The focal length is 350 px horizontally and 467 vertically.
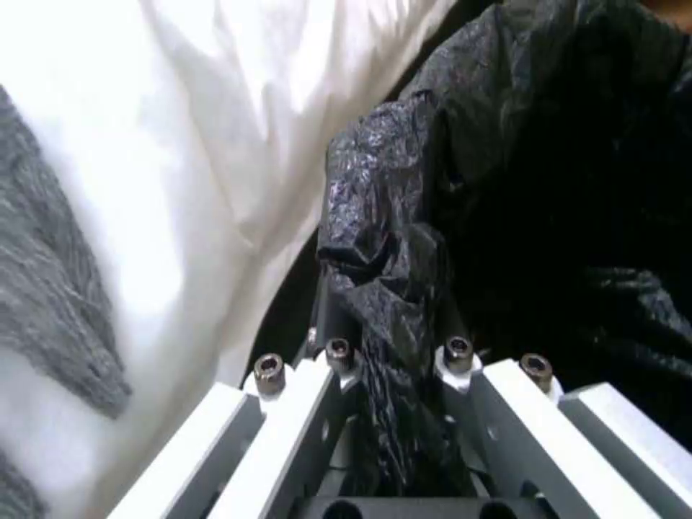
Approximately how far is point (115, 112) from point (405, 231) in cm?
20.0

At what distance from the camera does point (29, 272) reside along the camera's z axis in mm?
175

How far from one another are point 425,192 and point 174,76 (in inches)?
8.27

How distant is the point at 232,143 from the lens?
0.277 m

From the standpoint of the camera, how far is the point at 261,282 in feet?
1.055

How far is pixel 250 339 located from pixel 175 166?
122 millimetres

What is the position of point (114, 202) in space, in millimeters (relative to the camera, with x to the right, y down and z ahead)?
(-136, -27, 205)

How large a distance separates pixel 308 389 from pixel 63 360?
167 mm

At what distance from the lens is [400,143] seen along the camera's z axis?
0.118 metres

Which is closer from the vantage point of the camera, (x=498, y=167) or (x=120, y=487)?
(x=498, y=167)

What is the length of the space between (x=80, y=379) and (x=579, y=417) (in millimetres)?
218

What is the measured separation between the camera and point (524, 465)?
0.237 ft

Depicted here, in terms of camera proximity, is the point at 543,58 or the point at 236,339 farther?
the point at 236,339

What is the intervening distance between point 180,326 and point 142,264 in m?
0.037

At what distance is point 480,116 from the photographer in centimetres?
12.6

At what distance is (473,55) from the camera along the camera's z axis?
0.127 metres

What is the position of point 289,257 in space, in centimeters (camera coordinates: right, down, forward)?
(-5.9, -0.4, 35.7)

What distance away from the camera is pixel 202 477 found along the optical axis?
6.9 centimetres

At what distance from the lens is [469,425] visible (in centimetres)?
9.2

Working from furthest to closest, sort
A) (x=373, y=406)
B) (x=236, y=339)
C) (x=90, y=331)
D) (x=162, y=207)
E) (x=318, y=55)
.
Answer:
(x=318, y=55) > (x=236, y=339) > (x=162, y=207) > (x=90, y=331) > (x=373, y=406)

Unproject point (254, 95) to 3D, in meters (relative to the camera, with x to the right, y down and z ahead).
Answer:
(-0.078, -0.106, 0.295)

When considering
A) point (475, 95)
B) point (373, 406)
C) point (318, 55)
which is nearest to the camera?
point (373, 406)

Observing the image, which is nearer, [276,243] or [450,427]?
[450,427]
